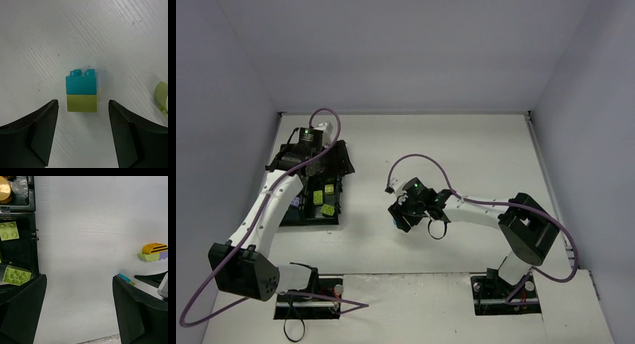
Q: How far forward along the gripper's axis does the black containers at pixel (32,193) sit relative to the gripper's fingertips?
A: 0.126m
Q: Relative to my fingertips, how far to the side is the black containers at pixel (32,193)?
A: Left: 0.070m
